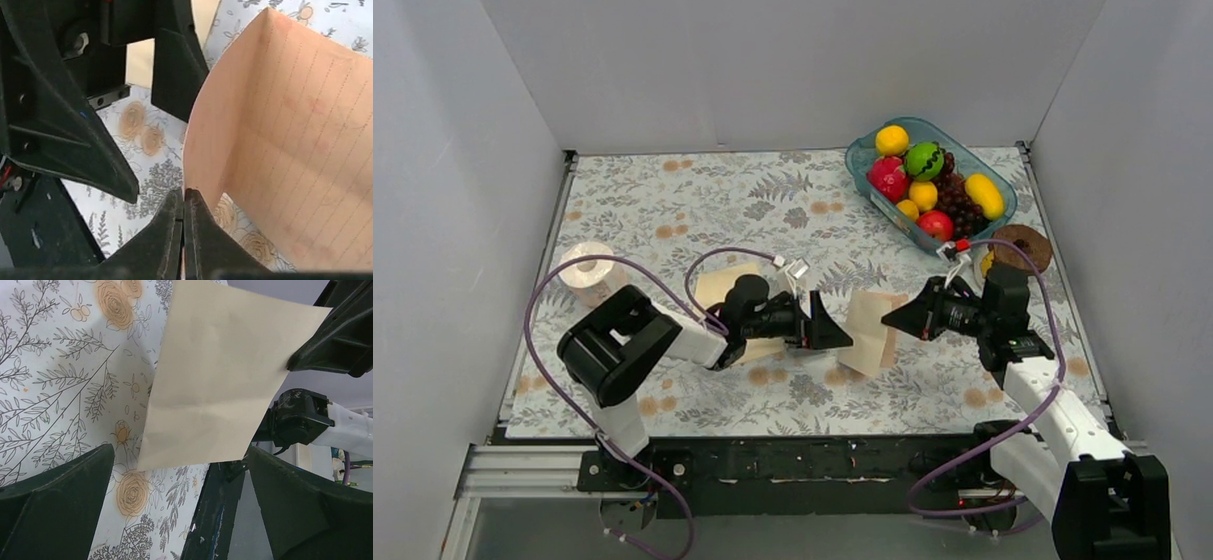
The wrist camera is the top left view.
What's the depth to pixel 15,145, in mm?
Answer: About 230 millimeters.
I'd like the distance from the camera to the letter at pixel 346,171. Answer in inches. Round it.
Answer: About 8 inches.
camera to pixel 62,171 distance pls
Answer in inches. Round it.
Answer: About 9 inches.
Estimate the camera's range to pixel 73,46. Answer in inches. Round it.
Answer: About 10 inches.
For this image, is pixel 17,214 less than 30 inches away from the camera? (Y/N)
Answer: Y.
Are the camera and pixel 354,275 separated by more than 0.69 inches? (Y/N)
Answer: Y.
